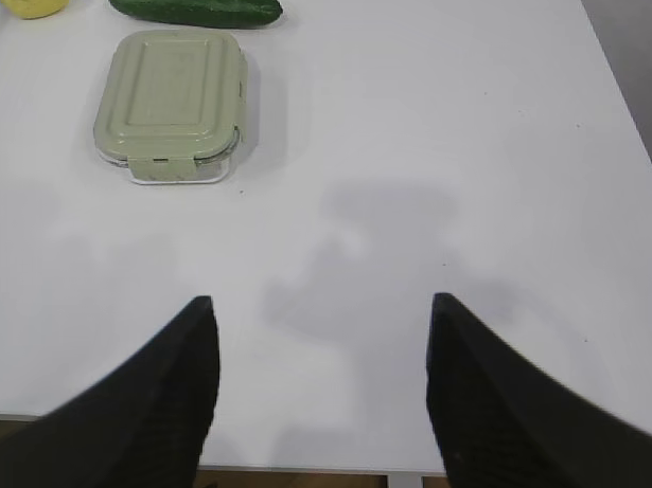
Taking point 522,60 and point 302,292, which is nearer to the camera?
point 302,292

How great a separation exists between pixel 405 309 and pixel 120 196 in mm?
241

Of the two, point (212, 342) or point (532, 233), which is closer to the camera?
point (212, 342)

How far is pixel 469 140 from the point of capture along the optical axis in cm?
45.3

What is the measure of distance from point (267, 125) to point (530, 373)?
15.93 inches

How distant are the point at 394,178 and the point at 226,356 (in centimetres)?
19.6

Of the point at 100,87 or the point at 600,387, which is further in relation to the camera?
the point at 100,87

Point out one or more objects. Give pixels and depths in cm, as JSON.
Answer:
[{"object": "lunch box", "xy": [172, 104], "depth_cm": 38.9}]

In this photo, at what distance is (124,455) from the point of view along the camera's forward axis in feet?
0.230

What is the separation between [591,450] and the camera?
6.5cm

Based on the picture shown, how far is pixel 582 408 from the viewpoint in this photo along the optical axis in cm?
7.6

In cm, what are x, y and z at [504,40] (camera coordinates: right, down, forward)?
(18.1, -20.7, 52.5)

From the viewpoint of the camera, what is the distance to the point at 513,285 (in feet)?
1.246

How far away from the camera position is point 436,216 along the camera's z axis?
16.16 inches

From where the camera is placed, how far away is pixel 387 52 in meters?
0.514

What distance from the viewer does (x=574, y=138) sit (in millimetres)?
456

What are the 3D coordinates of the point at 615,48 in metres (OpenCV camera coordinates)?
(0.376, -0.255, 0.672)

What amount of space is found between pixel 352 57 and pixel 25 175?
0.312 meters
